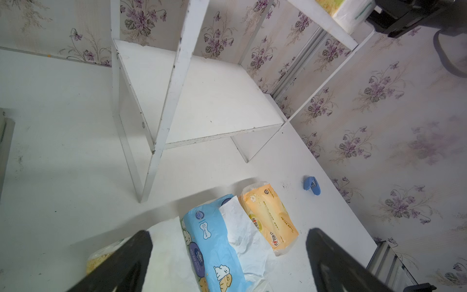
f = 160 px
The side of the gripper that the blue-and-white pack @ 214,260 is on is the left.
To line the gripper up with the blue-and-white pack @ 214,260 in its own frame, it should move 2.4 cm left and 16.7 cm down.
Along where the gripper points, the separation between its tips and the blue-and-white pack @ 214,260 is 8.3 cm.
